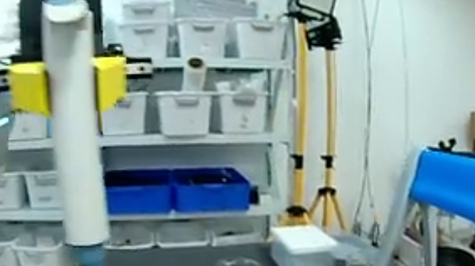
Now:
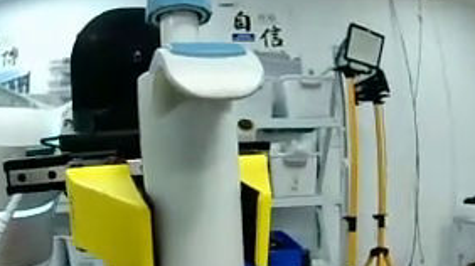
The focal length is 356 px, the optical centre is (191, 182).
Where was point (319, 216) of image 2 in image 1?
[269, 154]
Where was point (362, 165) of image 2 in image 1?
[311, 107]
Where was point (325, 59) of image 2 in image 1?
[279, 5]
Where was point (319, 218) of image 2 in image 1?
[269, 156]
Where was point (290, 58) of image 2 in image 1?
[246, 2]
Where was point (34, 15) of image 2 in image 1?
out of view
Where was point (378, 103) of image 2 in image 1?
[330, 49]
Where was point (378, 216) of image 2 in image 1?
[326, 157]
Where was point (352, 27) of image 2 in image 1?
out of view
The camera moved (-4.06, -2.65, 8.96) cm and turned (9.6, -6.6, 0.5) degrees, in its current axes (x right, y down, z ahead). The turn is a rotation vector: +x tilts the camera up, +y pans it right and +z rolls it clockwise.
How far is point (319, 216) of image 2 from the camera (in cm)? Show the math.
In image 1: (269, 154)
Lens distortion: too large to triangulate
Depth ~ 226.1 cm
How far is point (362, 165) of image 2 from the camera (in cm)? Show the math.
In image 1: (311, 107)
Lens distortion: too large to triangulate
Depth ~ 227.3 cm
